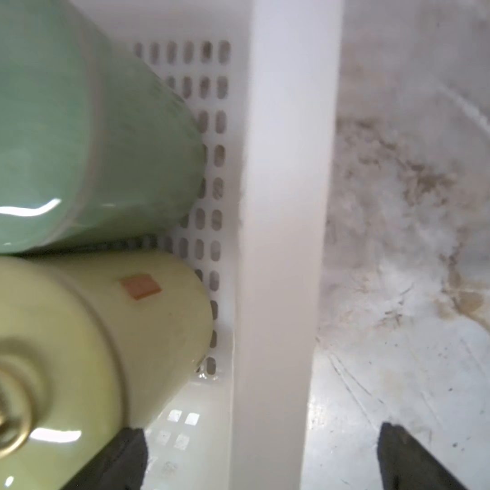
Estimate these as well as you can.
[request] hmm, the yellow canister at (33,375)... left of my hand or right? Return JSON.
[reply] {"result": "left"}
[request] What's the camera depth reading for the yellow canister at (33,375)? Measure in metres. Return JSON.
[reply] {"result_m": 0.082}
